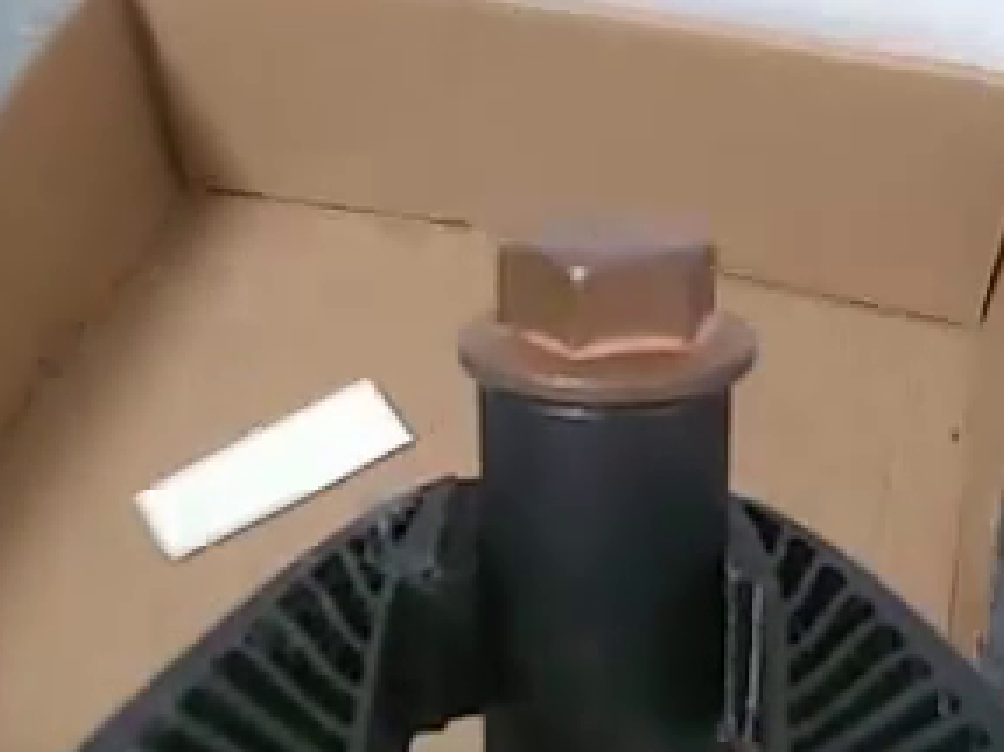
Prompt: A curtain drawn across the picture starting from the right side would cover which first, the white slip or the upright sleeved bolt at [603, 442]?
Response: the upright sleeved bolt

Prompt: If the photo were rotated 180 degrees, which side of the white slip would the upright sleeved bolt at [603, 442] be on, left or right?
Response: left

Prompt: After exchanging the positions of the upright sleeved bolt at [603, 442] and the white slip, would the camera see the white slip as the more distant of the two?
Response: no

